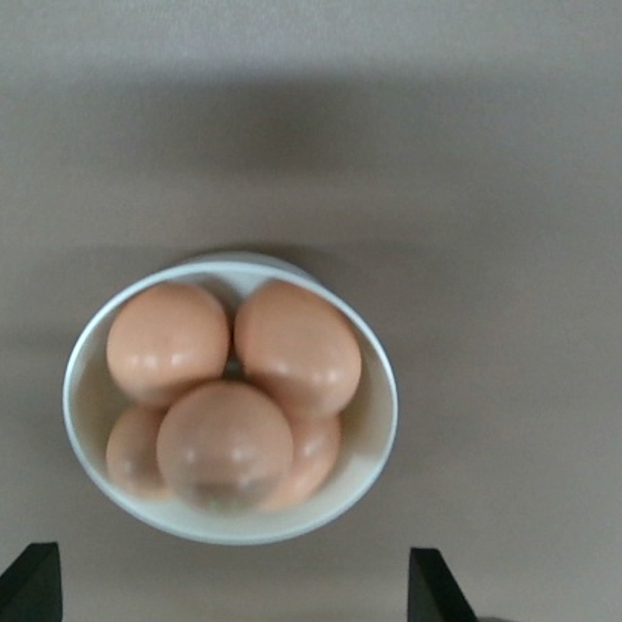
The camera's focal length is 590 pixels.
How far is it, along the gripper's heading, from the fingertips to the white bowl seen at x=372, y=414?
~6.4 cm.

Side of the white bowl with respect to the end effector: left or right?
Right.

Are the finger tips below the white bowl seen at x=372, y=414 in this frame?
Yes.

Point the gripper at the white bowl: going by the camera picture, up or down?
Up.

